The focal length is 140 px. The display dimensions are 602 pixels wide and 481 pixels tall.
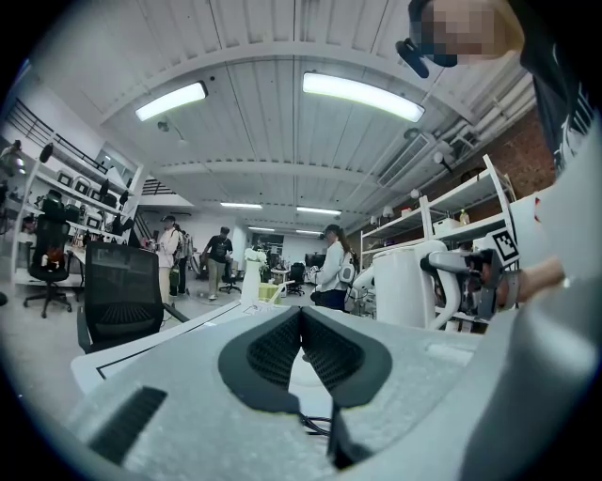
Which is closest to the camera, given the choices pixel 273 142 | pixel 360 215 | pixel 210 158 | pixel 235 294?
pixel 273 142

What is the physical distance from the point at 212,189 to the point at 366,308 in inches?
202.75

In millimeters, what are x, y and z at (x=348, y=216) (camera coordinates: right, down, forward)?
(1583, -696, 4640)

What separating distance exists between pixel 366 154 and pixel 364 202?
1.846m

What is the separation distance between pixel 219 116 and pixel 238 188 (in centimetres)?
226.9

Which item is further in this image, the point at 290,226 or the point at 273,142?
the point at 290,226

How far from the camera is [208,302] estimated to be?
2725 mm

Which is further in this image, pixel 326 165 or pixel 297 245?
pixel 297 245

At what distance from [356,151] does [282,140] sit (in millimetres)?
1265

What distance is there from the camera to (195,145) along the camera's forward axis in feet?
6.804

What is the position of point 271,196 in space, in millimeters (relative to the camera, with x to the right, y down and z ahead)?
(-904, -1208, 4110)

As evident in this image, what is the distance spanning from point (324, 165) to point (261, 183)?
1.682 m

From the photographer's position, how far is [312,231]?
4.830m

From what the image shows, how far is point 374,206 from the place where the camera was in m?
3.970

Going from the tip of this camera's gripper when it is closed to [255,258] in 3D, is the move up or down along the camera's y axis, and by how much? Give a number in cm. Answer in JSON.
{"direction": "down", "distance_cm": 6.2}

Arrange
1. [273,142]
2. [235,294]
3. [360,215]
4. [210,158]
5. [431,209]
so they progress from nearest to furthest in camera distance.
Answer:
[431,209] < [273,142] < [210,158] < [235,294] < [360,215]

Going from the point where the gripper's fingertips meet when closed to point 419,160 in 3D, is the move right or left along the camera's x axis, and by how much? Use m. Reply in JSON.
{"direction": "right", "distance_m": 1.838}

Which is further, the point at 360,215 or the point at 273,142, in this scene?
the point at 360,215

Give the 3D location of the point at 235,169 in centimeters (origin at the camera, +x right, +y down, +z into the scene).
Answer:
(-137.9, -141.6, 265.3)

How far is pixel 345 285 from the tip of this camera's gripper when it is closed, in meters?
1.534

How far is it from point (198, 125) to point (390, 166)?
3.495m

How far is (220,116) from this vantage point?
1.572 metres

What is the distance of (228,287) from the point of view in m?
4.001

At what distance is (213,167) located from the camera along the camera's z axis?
8.599ft

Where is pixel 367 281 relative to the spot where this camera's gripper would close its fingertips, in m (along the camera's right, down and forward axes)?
(0.652, 0.393, 1.209)

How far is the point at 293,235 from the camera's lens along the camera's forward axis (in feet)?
16.736

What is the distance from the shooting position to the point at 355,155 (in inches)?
88.65
